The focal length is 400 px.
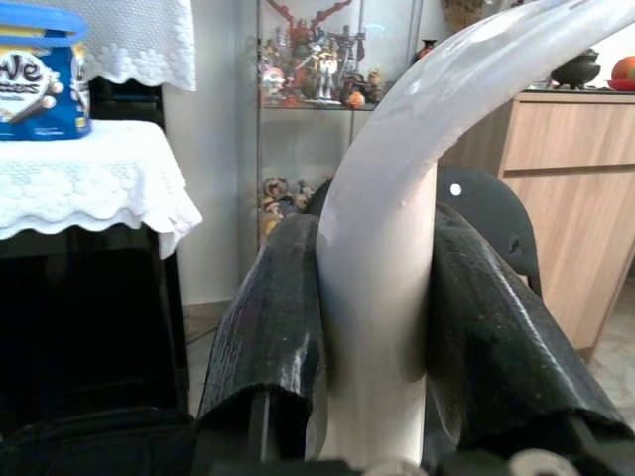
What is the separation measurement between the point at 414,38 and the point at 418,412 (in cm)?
132.0

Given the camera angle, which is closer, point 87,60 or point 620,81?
point 87,60

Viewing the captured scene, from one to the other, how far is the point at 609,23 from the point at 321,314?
70 mm

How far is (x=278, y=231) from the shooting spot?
82mm

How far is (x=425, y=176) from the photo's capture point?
6.1cm

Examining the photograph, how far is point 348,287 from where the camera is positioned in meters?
0.067

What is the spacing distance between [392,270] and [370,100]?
3.397 feet

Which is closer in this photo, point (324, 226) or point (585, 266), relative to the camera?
point (324, 226)

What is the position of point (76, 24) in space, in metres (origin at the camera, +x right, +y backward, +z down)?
(-0.342, -0.573, -0.292)

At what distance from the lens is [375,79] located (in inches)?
42.75

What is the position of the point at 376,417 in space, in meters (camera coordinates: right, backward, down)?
(0.011, -0.077, 0.036)

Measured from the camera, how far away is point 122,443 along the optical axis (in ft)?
2.519

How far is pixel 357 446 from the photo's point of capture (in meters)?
0.083

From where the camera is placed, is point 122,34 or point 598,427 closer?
point 598,427

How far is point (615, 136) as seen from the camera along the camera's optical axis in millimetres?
966

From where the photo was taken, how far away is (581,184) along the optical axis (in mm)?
994

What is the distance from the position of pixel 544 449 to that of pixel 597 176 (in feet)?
3.796

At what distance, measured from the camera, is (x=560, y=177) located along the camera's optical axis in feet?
3.157

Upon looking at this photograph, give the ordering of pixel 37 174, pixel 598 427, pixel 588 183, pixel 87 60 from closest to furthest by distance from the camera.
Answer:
pixel 598 427
pixel 37 174
pixel 87 60
pixel 588 183

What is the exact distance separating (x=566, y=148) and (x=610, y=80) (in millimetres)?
325

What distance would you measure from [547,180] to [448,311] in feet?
3.414

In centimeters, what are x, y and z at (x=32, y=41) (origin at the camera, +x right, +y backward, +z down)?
(-38.4, -54.4, -25.4)

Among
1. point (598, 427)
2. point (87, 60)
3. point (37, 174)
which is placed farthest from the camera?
point (87, 60)
